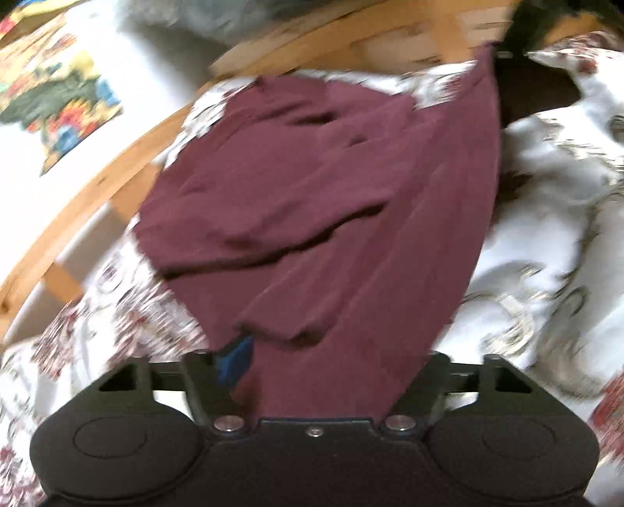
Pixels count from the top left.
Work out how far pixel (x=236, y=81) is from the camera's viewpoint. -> 44.3 cm
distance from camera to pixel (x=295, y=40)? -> 42.5 cm
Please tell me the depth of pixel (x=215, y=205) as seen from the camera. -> 32.3 cm
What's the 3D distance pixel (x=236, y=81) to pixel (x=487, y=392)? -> 56.8 cm
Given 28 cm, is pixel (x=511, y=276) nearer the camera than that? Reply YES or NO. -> YES
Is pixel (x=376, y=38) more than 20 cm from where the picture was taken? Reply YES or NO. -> YES
